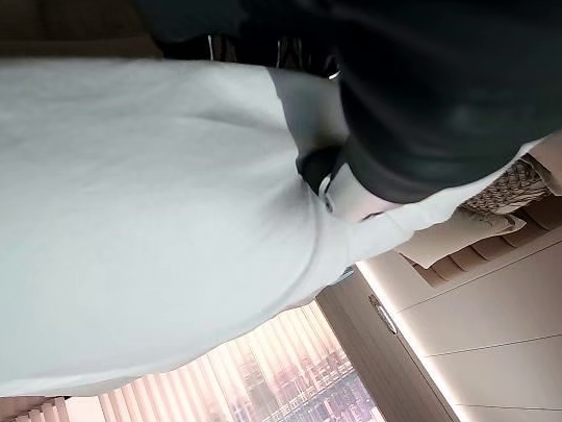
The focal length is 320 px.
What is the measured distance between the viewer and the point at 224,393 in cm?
159.6

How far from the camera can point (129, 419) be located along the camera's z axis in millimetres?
1470

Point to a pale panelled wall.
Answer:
[511,312]

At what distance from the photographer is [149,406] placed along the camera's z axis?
1509 millimetres

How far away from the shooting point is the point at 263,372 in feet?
5.502

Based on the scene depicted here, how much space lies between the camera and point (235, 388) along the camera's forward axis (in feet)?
5.302
